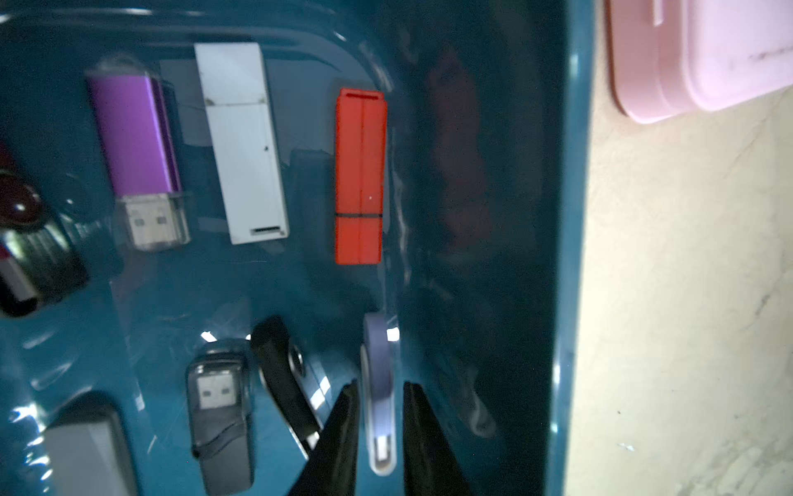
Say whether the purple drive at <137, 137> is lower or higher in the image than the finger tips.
higher
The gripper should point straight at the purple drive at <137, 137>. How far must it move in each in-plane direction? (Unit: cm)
7.1 cm to the left; 7.7 cm up
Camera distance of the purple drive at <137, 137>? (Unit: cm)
~7.9 cm
